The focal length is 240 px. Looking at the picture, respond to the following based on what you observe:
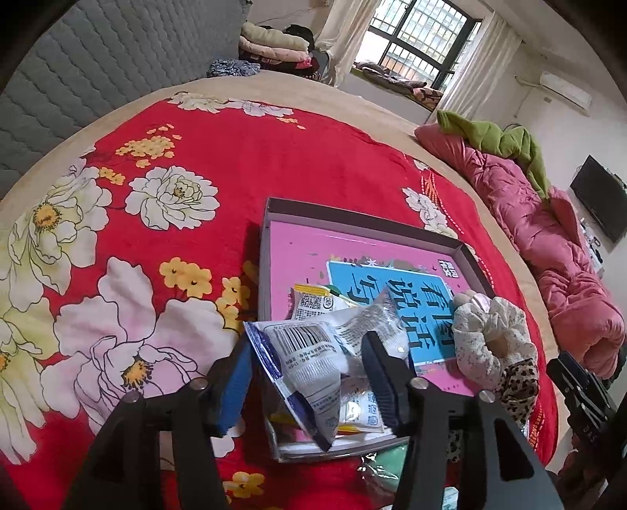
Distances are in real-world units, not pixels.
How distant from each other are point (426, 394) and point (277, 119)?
0.517 metres

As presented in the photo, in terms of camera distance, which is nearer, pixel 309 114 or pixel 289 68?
pixel 309 114

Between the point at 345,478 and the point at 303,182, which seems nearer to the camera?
the point at 345,478

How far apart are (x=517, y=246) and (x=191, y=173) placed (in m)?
0.949

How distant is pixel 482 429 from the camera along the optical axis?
0.149ft

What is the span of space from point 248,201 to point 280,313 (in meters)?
0.138

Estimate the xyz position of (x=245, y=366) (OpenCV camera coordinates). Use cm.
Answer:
(-2.8, 3.9, 9.6)

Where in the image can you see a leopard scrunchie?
(517, 383)

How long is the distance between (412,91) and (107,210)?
10.203 ft

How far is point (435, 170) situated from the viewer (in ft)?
2.264

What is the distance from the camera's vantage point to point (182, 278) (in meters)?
0.165

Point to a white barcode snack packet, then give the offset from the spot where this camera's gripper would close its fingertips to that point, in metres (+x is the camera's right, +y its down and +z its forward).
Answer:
[313,353], offset (0.002, 0.004, -0.017)

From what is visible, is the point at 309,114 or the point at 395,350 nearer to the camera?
the point at 395,350

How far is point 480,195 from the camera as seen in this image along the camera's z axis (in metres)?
0.760

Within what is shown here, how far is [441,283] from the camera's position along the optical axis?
28.5 centimetres

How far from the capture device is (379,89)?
2.044m

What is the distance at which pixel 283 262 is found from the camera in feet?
0.733

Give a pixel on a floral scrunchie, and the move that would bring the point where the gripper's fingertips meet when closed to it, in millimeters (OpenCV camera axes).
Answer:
(489, 337), offset (180, 28, 58)

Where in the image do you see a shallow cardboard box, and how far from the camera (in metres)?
[352, 221], 0.273 metres

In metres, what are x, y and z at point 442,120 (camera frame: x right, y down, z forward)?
(0.569, -0.667, 0.771)

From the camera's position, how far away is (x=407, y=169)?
0.487m
